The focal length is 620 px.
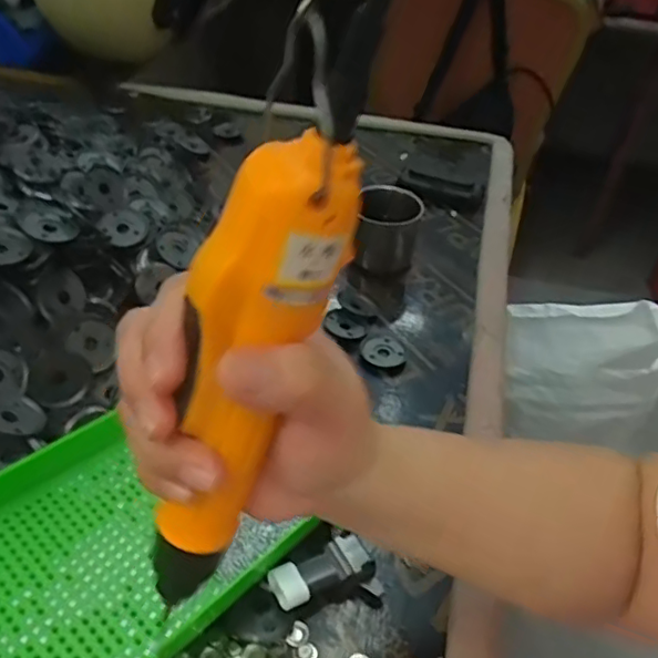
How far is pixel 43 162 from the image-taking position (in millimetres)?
543

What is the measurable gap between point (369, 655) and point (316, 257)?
29.4 centimetres

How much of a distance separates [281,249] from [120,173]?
466mm

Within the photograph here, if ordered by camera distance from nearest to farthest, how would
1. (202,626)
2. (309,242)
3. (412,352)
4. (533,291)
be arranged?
(309,242)
(202,626)
(412,352)
(533,291)

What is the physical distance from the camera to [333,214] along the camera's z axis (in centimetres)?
16.8

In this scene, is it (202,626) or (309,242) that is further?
(202,626)

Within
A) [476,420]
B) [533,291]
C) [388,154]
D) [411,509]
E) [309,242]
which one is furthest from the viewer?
[533,291]

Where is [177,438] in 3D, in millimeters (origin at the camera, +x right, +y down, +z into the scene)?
(-51, 36, 209)

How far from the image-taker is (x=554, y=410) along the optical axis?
30.36 inches

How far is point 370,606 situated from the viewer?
399 millimetres

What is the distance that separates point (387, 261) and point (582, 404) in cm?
30.4

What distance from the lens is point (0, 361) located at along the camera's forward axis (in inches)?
16.85

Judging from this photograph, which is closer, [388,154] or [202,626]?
[202,626]

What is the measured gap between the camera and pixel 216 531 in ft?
0.786

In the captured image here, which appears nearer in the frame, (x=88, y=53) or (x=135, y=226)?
(x=135, y=226)

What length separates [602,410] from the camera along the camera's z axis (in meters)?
0.755

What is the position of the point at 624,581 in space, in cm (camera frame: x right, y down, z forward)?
(14.1, 12.0, 29.9)

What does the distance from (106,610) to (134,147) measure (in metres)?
0.551

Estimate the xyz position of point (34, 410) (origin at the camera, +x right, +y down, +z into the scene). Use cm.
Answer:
(-20.3, 5.6, 43.0)

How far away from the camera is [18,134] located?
580 millimetres

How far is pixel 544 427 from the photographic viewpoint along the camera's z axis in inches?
31.22

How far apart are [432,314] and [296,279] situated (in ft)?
1.481

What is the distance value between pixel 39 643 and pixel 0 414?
0.148m
